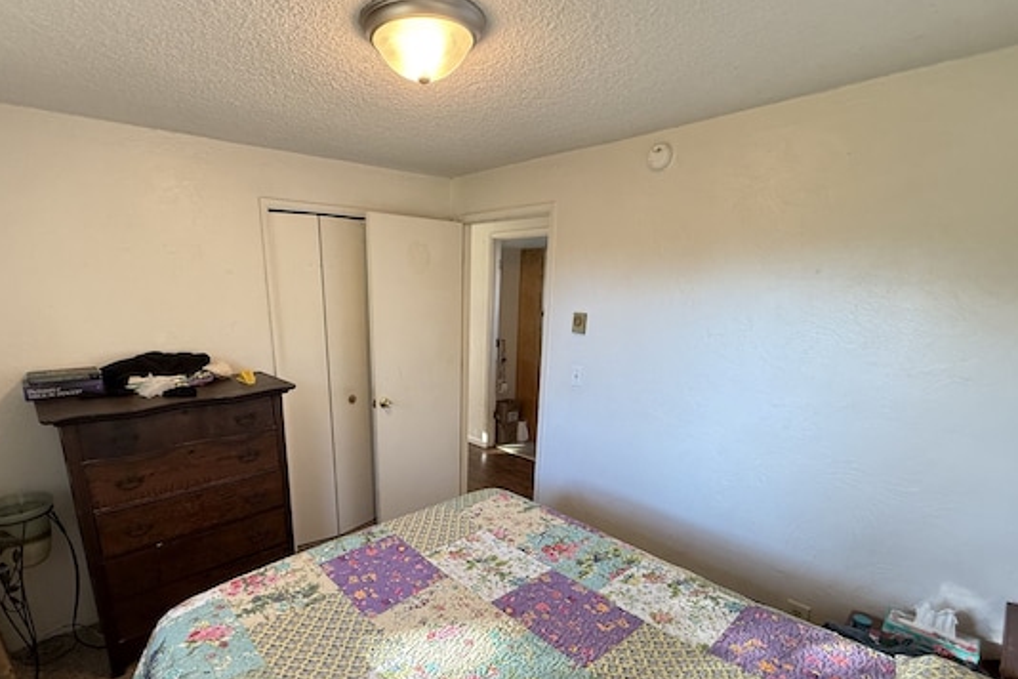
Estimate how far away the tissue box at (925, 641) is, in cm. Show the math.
Edges: (883, 620), (980, 658)
Real span ≈ 34.0 cm
Span in the image = sqrt((980 - 883)^2 + (658 - 620)^2) = 104 px
Focal length ≈ 480 px
Depth = focal length * real span / span in the image = 480 * 34.0 / 104 = 156.9 cm
